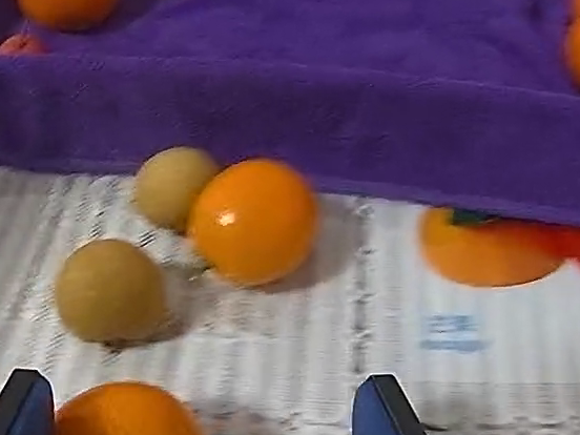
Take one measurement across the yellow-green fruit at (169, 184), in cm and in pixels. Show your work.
Real size ~ 2.3 cm
Edge pixels: (149, 219), (191, 148)
Size in pixels = sqrt((191 - 149)**2 + (219 - 148)**2) = 82 px
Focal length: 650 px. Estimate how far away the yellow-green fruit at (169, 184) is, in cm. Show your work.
Distance = focal length * real size / size in pixels = 650 * 2.3 / 82 = 18.2 cm
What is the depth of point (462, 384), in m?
0.145
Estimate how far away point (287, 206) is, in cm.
15.9
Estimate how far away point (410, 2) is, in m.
0.256
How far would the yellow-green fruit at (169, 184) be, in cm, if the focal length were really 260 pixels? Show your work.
Distance = focal length * real size / size in pixels = 260 * 2.3 / 82 = 7.3 cm
